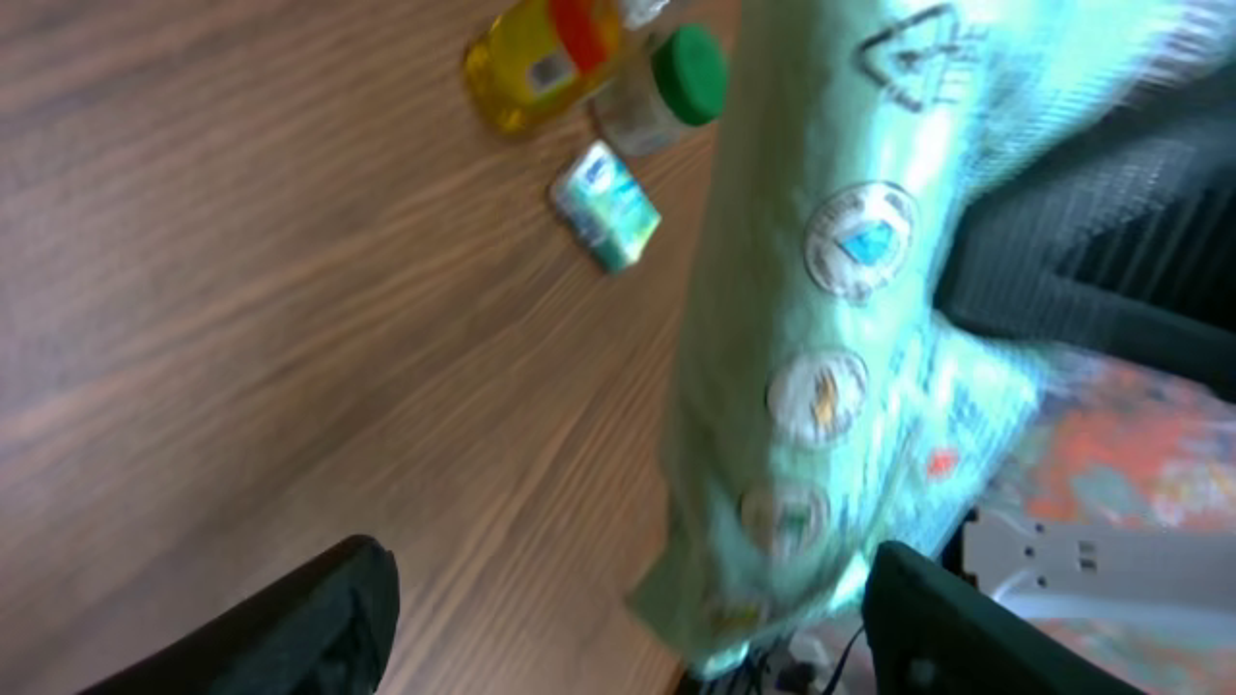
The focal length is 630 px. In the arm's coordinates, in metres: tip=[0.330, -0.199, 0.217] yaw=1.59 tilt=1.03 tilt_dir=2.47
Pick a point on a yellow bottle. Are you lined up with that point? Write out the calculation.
Yellow bottle: at (543, 58)
Spot straight below the gripper: (199, 532)
Error right in the image ≈ 0.110 m
Error up in the image ≈ 0.252 m
Image right, in the arm's axes = (cos(yaw), sin(yaw)) = (cos(1.59), sin(1.59)) = (-0.019, 1.000)
Image up, in the arm's axes = (-sin(yaw), cos(yaw)) = (-1.000, -0.019)
Move = error right * image right + error up * image up = 0.110 * (-0.019, 1.000) + 0.252 * (-1.000, -0.019) = (-0.254, 0.105) m
Goal = tip + move = (0.330, -0.199) + (-0.254, 0.105) = (0.076, -0.094) m
Distance to move = sqrt((-0.254)^2 + 0.105^2) = 0.275 m
Lined up (within 0.02 m)? 0.275 >= 0.02, so no
